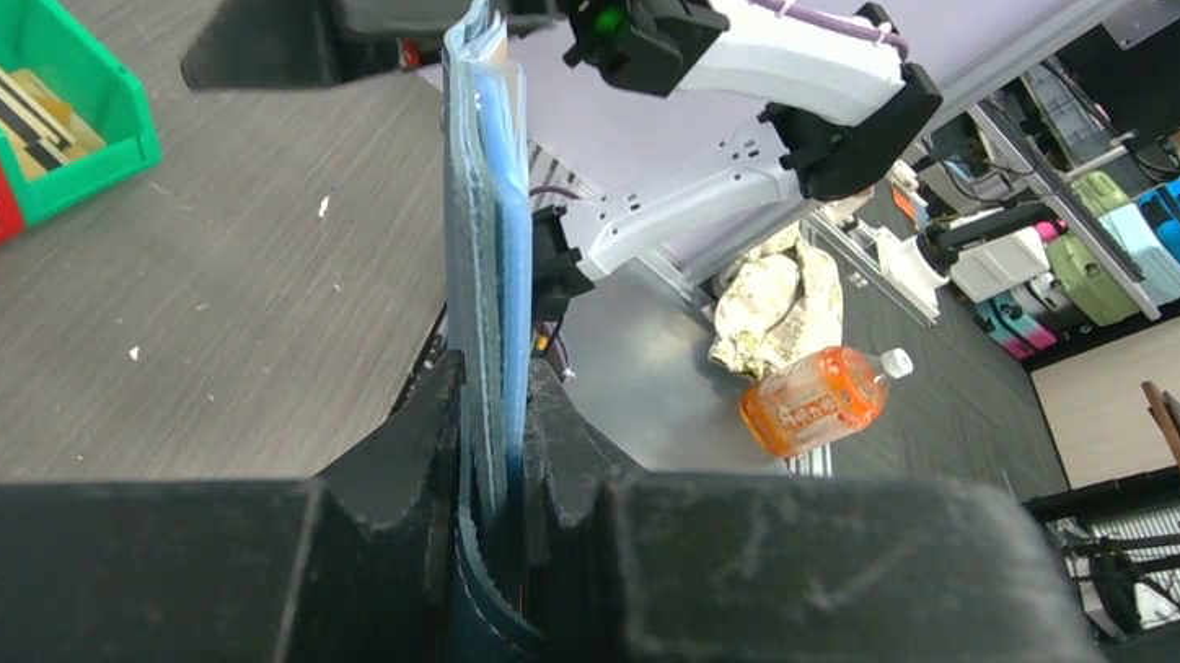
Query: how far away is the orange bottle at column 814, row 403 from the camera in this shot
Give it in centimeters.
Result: About 83.2 cm
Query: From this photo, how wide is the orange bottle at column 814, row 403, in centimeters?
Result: About 9.6 cm
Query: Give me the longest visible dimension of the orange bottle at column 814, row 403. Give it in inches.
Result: About 8.1 in
